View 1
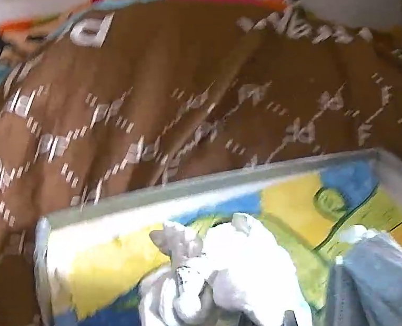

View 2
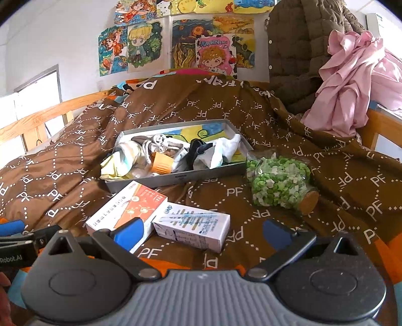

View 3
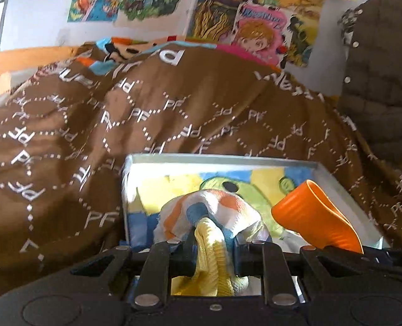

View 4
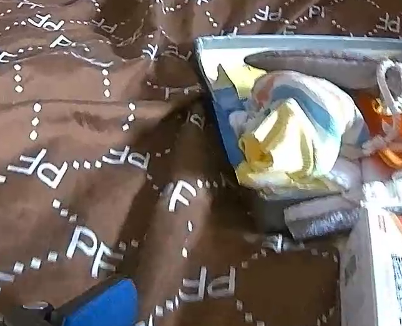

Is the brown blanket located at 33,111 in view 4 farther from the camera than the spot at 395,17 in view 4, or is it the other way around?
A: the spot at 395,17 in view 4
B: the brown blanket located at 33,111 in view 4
A
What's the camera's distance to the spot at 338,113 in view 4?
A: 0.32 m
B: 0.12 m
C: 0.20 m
A
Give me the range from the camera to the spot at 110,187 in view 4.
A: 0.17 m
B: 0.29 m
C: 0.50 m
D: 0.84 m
B
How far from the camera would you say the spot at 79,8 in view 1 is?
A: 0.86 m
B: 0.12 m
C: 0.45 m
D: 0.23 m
A
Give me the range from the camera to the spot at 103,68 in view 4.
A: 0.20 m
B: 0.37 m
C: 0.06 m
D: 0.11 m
B
